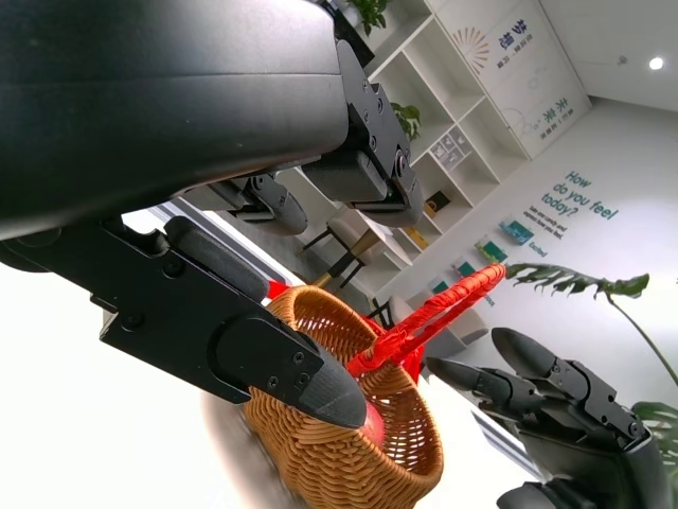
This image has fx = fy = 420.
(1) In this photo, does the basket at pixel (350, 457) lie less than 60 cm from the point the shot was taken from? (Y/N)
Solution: Y
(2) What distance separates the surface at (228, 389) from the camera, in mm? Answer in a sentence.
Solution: The distance from the camera to the surface at (228, 389) is 97 mm.
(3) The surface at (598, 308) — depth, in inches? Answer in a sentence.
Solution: The estimated depth of the surface at (598, 308) from the camera is 112.1 in.
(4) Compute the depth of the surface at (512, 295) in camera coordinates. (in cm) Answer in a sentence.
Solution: The surface at (512, 295) is at a depth of 337.8 cm.
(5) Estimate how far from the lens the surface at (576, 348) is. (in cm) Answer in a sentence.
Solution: The camera is separated from the surface at (576, 348) by 280.3 cm.
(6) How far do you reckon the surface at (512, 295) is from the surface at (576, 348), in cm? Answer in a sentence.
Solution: In the real scene, the surface at (512, 295) and the surface at (576, 348) are separated by 68.2 cm, point to point.
